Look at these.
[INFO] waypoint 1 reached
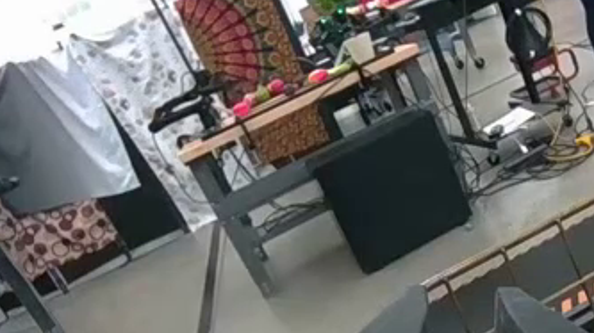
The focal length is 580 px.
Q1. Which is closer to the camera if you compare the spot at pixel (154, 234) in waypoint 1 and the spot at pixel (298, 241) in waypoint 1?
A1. spot at pixel (298, 241) in waypoint 1

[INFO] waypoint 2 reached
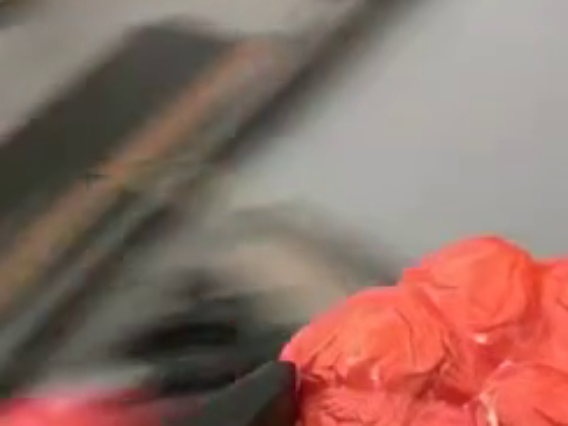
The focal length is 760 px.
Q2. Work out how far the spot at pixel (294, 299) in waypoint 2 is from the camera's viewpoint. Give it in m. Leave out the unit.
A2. 0.39

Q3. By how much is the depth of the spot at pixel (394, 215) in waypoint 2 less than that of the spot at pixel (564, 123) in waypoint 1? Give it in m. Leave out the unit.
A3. 2.30

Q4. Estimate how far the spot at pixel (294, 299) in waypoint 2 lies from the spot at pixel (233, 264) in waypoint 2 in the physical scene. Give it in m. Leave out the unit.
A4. 0.05

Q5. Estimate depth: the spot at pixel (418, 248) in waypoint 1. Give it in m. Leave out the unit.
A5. 2.62

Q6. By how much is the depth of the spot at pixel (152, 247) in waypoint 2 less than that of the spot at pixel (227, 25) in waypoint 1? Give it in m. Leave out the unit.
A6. 3.19

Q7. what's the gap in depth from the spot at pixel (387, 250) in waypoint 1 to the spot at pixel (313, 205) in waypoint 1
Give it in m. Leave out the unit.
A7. 0.44

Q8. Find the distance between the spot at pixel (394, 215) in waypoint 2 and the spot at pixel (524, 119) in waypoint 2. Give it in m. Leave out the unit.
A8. 0.10

